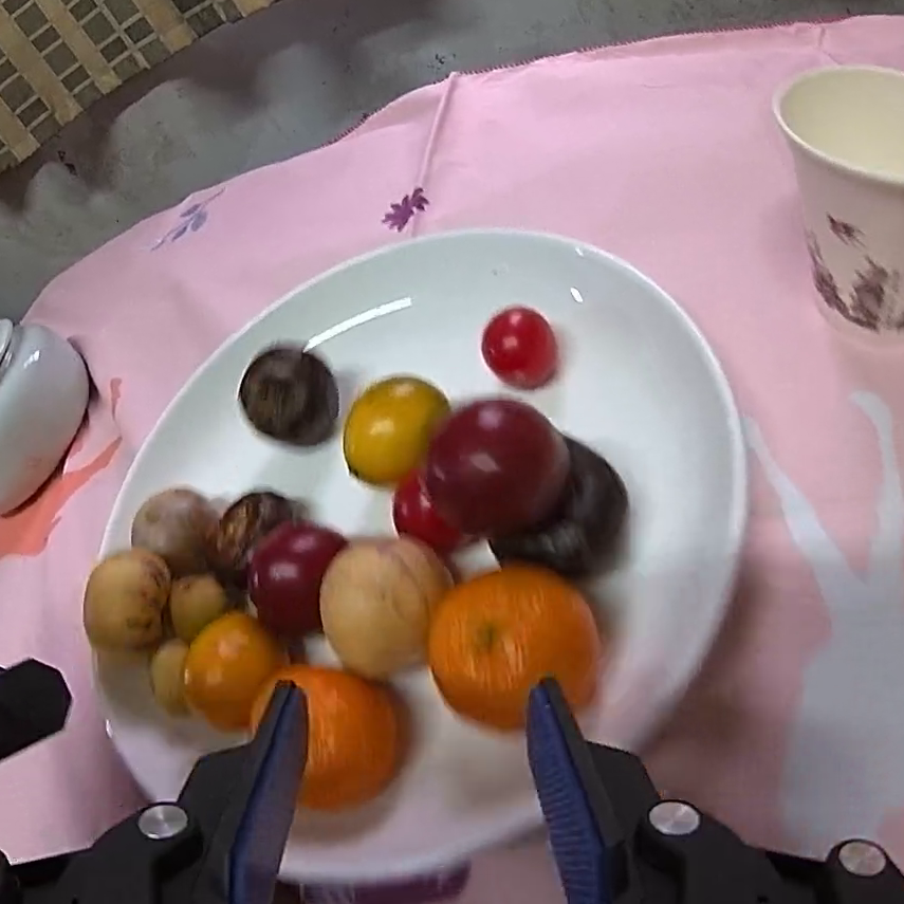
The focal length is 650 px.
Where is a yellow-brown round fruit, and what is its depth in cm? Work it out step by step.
Pixel: (383, 589)
Edge pixels: (355, 672), (403, 538)
Size in pixels = √((403 − 355)² + (672 − 538)²) = 142 px
Real size ≈ 4.2 cm
Depth = focal length × real size ÷ size in pixels = 650 × 4.2 ÷ 142 = 19.2 cm
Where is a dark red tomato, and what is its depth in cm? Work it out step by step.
Pixel: (518, 346)
Edge pixels: (482, 347), (557, 347)
Size in pixels = 557 − 482 = 75 px
Real size ≈ 2.7 cm
Depth = focal length × real size ÷ size in pixels = 650 × 2.7 ÷ 75 = 23.4 cm
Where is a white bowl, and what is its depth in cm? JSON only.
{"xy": [641, 388], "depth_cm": 20.8}
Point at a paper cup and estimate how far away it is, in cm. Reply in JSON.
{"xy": [888, 154], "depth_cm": 14.7}
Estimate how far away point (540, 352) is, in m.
0.224
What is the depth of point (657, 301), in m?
0.199
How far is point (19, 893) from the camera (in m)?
0.064
